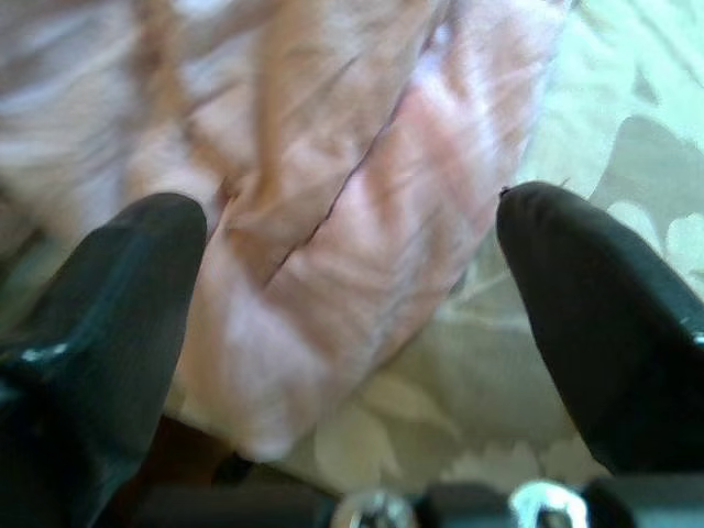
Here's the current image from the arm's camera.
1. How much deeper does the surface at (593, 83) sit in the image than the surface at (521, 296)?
Approximately 0.038 meters.
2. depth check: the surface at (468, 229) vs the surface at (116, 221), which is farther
The surface at (468, 229) is the farther one.
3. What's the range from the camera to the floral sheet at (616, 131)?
Around 0.136 meters.
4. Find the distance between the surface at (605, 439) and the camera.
Approximately 0.069 meters.
